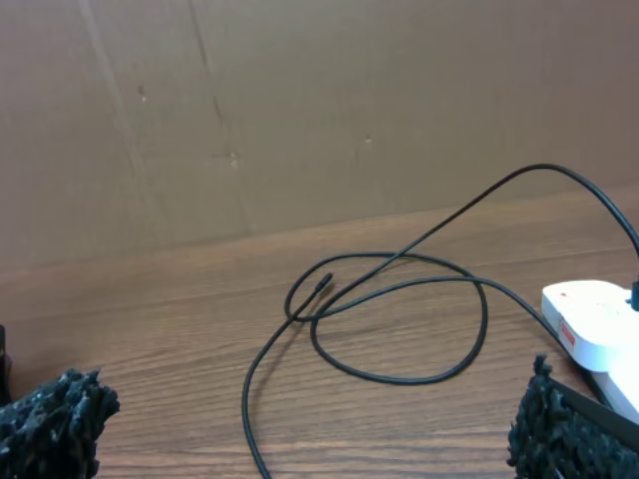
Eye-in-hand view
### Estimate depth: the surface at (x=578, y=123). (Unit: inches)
22.4 in

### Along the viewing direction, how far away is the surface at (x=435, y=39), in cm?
53.6 cm

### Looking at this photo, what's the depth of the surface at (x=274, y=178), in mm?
624 mm

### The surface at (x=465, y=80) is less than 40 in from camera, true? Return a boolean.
True

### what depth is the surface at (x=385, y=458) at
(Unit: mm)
282 mm

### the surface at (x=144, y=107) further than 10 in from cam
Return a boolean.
True

